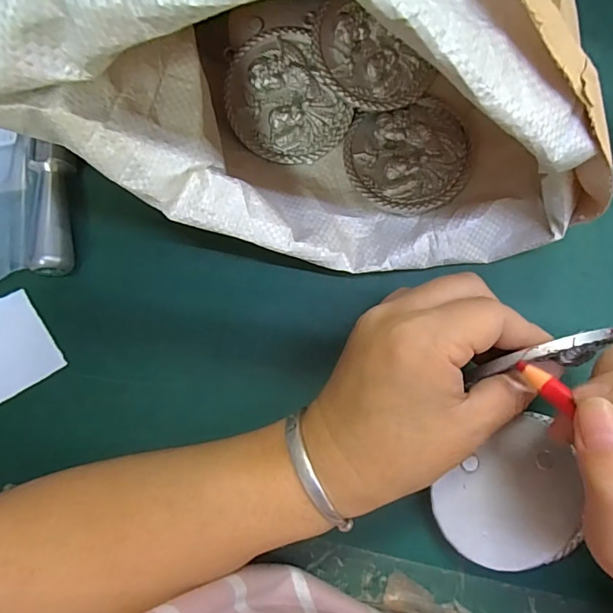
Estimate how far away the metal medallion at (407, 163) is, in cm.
26.5
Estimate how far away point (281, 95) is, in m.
0.26
